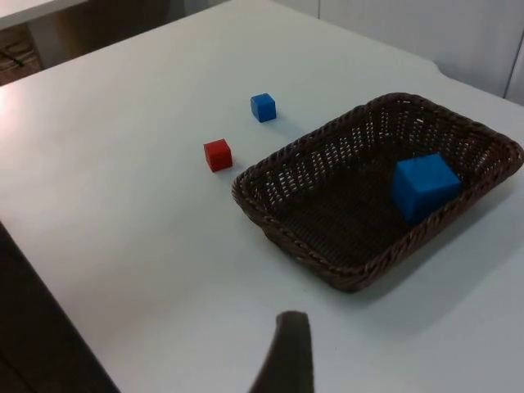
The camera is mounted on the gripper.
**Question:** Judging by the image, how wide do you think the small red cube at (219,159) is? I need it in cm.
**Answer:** approx. 3.3 cm

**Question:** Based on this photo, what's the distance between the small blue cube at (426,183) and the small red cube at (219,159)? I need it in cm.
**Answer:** approx. 26.6 cm

